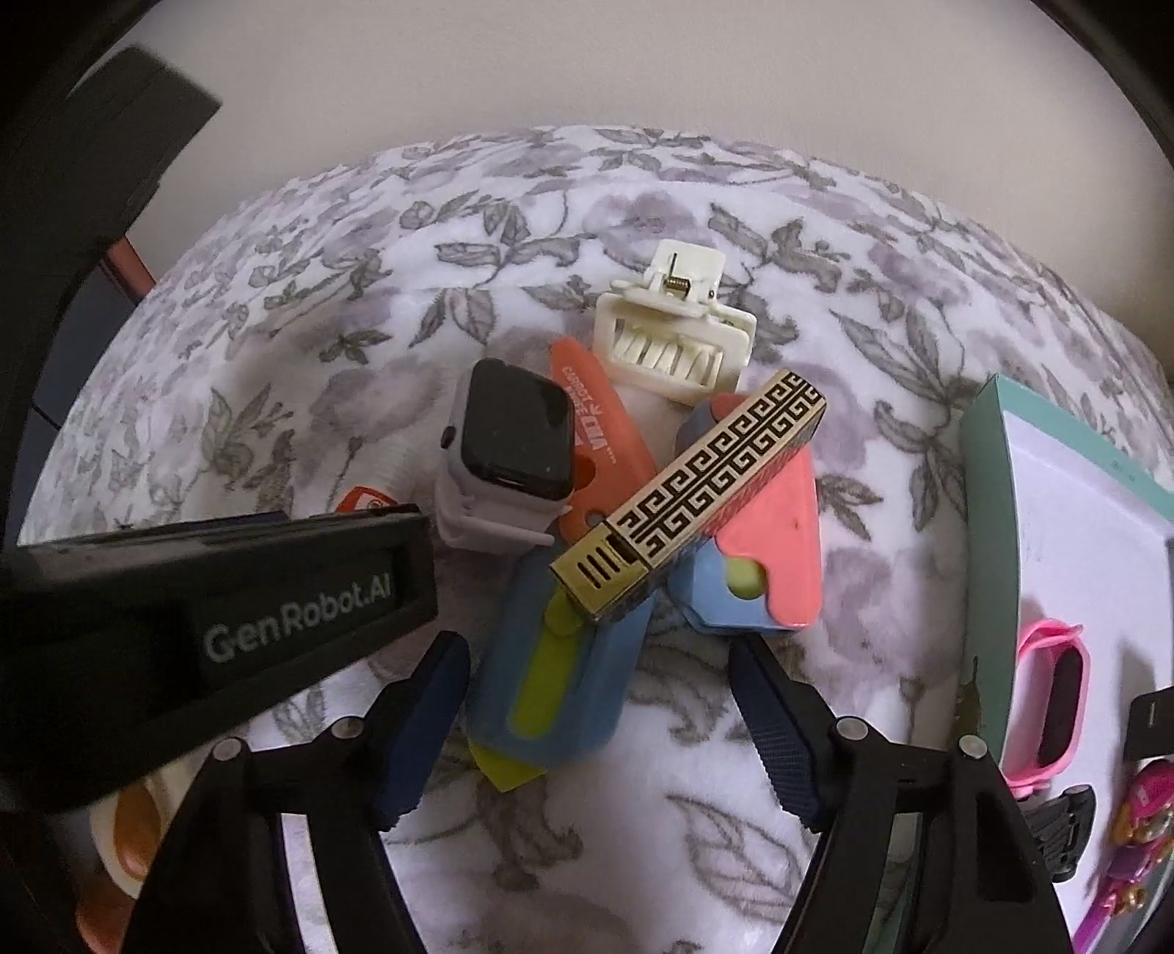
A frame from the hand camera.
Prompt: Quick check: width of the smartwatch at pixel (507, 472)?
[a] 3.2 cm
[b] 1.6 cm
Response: a

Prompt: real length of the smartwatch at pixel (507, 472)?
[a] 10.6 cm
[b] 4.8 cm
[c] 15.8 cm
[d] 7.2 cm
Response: b

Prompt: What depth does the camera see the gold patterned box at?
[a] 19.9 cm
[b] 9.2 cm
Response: b

